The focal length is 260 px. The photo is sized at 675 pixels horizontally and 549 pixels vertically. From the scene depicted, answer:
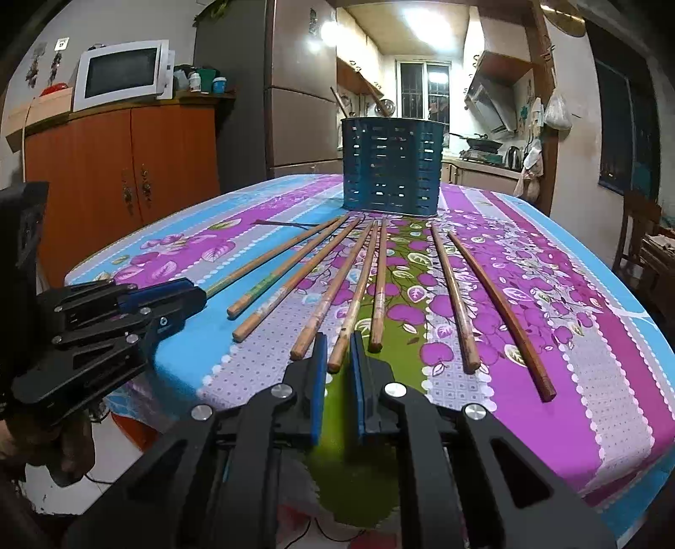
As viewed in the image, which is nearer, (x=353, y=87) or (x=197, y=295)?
(x=197, y=295)

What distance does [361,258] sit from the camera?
229 mm

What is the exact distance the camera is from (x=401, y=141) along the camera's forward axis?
304 millimetres

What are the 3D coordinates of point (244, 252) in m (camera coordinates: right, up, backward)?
(-0.095, 0.027, -0.247)

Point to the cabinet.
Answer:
(122,178)

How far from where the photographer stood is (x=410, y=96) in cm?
287.5

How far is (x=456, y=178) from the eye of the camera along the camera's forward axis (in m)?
1.691

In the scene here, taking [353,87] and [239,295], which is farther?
[353,87]

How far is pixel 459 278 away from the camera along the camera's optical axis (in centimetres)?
19.7

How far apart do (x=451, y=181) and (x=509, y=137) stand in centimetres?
82.8

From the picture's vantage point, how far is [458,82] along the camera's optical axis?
2.485 m

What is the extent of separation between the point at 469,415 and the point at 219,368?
0.377ft

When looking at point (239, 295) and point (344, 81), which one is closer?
point (239, 295)

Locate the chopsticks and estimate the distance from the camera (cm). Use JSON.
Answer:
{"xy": [357, 294], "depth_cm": 17.6}

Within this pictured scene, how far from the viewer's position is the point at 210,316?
15.7 cm

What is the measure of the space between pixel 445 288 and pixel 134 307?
0.215m

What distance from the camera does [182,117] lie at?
716 millimetres

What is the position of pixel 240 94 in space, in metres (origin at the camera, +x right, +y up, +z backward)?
(-0.433, 0.811, -0.863)

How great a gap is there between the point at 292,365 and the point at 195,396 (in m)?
0.055
